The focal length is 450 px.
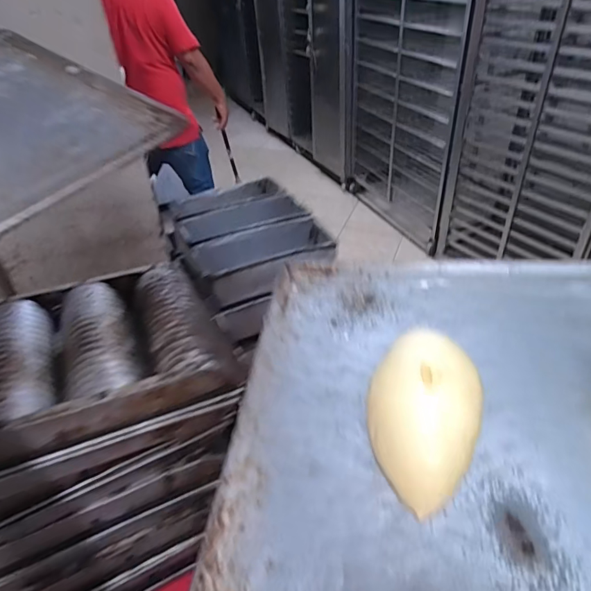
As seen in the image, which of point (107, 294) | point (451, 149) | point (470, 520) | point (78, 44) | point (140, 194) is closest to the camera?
point (470, 520)

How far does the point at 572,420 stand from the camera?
319 mm

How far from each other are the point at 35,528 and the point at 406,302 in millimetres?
533

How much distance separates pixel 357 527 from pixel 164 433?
0.314 meters

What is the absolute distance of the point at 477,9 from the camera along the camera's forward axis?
1940 mm

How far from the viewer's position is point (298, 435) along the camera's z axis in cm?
35.0

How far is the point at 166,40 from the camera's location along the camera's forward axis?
2161 millimetres

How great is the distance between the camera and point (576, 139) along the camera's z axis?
7.781 feet

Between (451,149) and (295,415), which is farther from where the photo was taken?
(451,149)

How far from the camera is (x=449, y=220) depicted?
2.567 m

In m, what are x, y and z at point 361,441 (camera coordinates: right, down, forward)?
(0.050, 0.112, 0.341)

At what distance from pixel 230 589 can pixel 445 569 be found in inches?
5.34

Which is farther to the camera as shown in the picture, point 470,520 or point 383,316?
point 383,316

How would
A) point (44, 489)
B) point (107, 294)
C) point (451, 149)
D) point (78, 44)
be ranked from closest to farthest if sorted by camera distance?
point (44, 489) → point (107, 294) → point (78, 44) → point (451, 149)

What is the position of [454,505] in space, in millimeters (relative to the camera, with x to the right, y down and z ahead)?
(105, 139, 295)

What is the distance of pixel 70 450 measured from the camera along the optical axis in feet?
1.583

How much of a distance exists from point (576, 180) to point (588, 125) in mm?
282

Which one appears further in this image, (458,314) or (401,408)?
(458,314)

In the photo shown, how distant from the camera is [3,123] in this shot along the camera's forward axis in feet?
1.141

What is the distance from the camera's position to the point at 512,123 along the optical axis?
2.539m

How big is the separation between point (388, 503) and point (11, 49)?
53.6 cm

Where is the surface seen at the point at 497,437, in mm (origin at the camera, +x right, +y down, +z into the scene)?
(145, 101, 319)

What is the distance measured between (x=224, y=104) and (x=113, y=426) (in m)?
2.273
